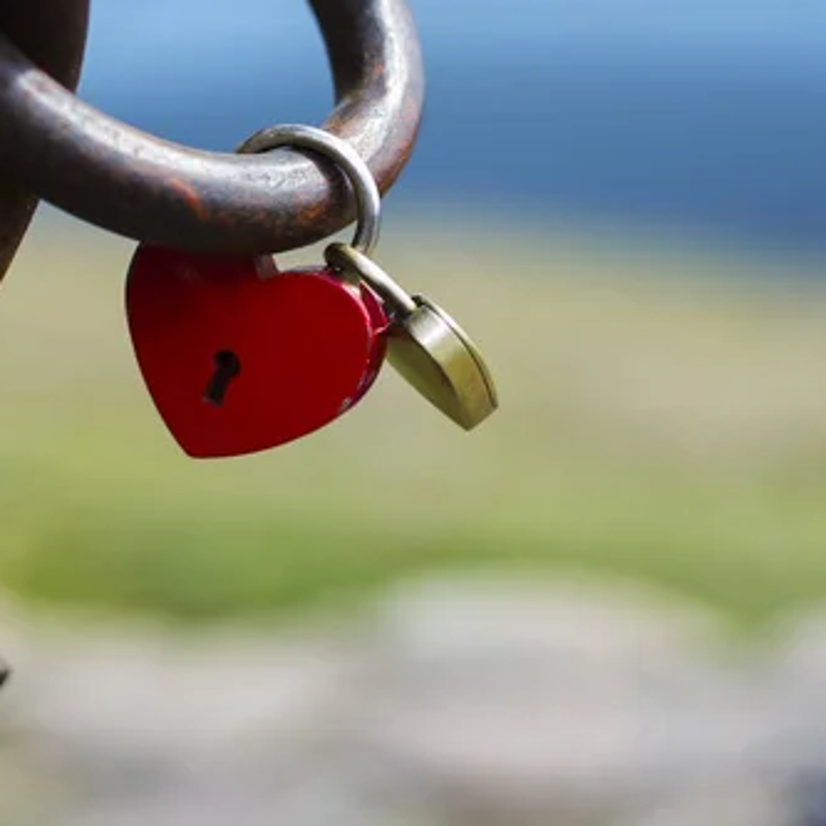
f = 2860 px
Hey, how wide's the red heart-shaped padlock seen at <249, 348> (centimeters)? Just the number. 3.3
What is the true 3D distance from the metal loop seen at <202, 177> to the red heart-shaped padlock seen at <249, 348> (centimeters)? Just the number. 4.8
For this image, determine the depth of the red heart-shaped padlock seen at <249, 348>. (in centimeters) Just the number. 37.3
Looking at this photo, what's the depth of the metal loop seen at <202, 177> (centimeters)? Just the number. 33.0
